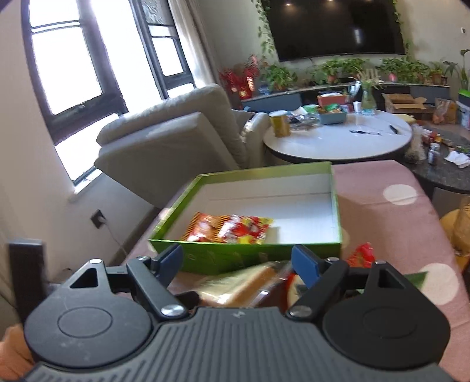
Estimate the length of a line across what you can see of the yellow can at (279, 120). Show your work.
Real size ≈ 12.4 cm
Edge pixels: (278, 110), (281, 137)
Size in the image = √((281 - 278)² + (137 - 110)²) = 27 px
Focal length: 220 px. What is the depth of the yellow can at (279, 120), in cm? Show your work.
Distance from the camera = focal length · real size / size in the image = 220 · 12.4 / 27 = 101.0 cm
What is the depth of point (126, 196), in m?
1.215
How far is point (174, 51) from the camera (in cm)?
186.8
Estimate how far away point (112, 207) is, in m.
1.105
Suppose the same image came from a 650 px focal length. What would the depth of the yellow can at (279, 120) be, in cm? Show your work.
Distance from the camera = focal length · real size / size in the image = 650 · 12.4 / 27 = 298.5 cm
